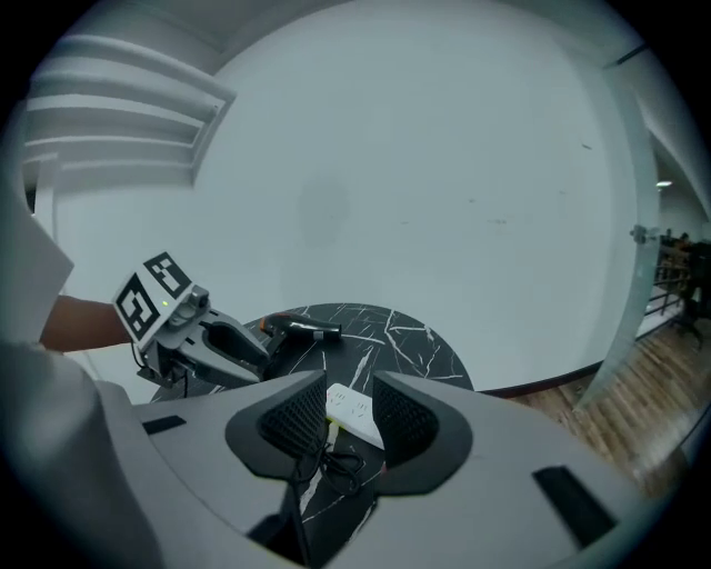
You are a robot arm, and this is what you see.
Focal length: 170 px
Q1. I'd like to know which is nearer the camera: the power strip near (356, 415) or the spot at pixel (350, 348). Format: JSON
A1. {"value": "power strip near (356, 415)"}

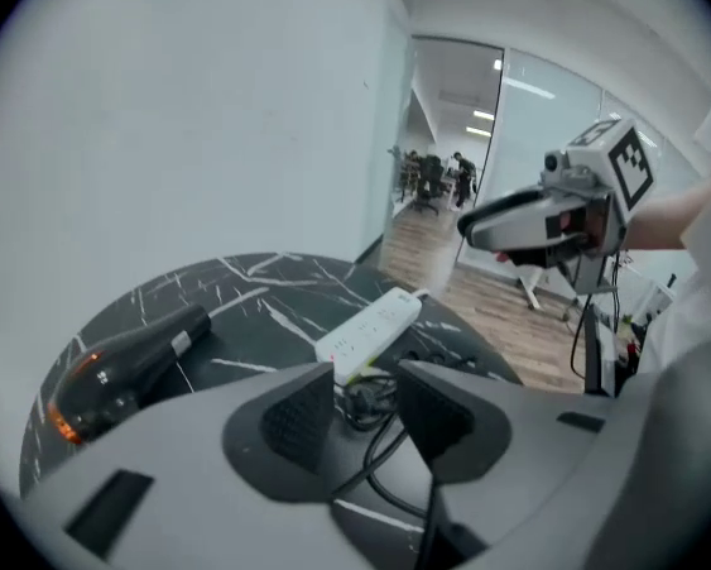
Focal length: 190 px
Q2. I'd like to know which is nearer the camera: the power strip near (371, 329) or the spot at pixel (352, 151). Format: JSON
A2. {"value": "power strip near (371, 329)"}

